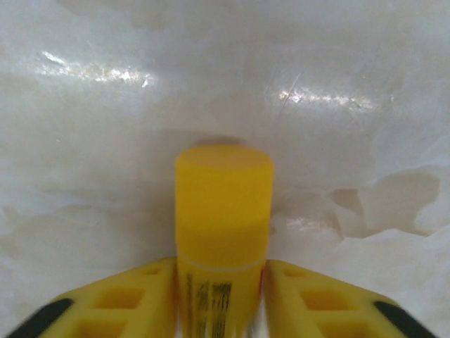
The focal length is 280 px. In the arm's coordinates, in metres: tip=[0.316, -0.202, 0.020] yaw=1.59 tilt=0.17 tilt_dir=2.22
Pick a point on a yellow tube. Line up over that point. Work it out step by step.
Yellow tube: at (223, 211)
Spot straight below the gripper: (222, 272)
Offset right in the image ≈ -0.002 m
Offset up in the image ≈ 0.032 m
Image right, in the arm's axes = (cos(yaw), sin(yaw)) = (cos(1.59), sin(1.59)) = (-0.019, 1.000)
Image up, in the arm's axes = (-sin(yaw), cos(yaw)) = (-1.000, -0.019)
Move = offset right × image right + offset up × image up = -0.002 × (-0.019, 1.000) + 0.032 × (-1.000, -0.019) = (-0.032, -0.003) m
New position = tip + move = (0.316, -0.202) + (-0.032, -0.003) = (0.284, -0.205) m
Length of the move = √((-0.032)² + (-0.003)²) = 0.032 m
Lined up to begin with (within 0.02 m)? 0.032 ≥ 0.02, so no
